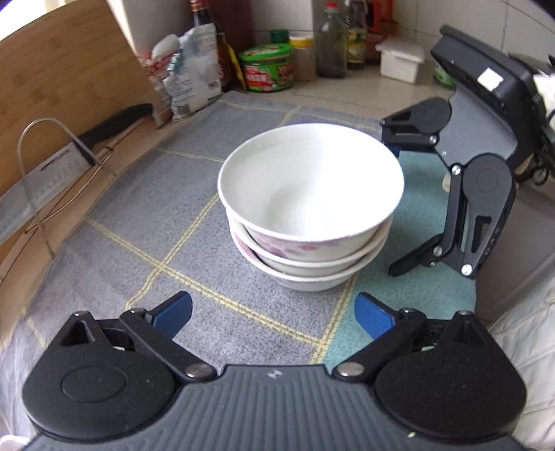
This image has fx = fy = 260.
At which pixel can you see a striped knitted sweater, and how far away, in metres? no striped knitted sweater visible
How far is the grey checked cloth at [146, 194] to the spot at [257, 301] (metres)? Just the number. 0.200
Is there a green tub in this image? (yes/no) yes
